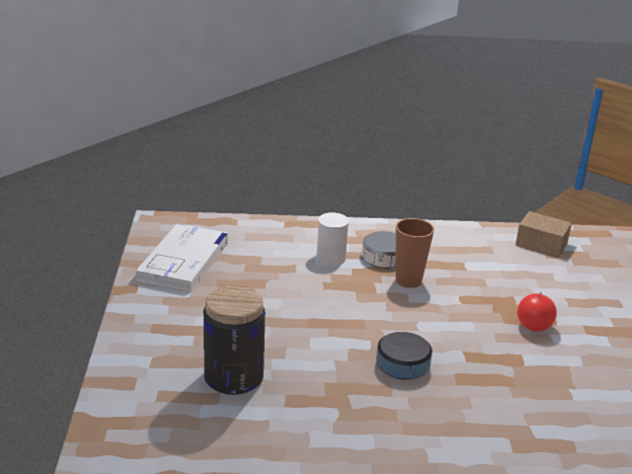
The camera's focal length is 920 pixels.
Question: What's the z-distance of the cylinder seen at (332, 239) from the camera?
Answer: 5.4 feet, roughly.

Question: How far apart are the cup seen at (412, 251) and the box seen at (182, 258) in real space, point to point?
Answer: Estimated: 1.3 feet.

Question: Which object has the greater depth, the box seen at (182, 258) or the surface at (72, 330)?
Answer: Probably the surface at (72, 330).

